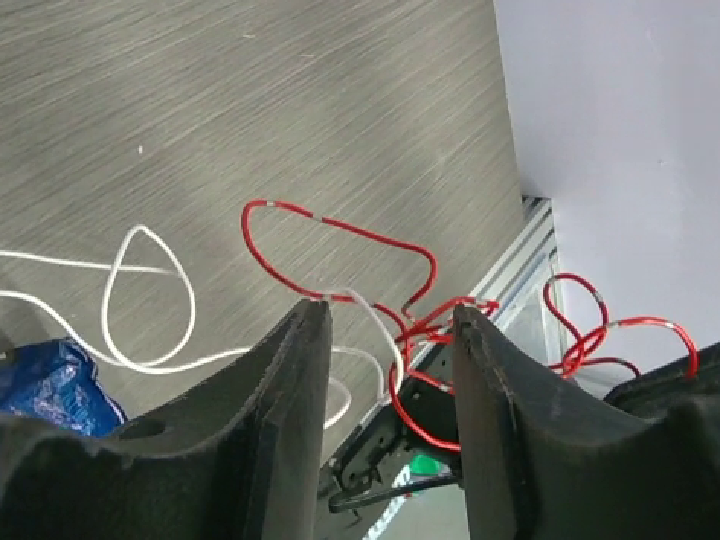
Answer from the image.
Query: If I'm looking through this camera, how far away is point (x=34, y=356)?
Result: 27.2 cm
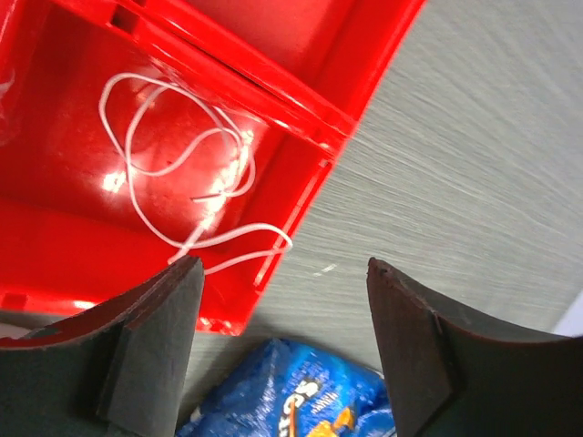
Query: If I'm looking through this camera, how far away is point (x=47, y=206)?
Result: 19.5 cm
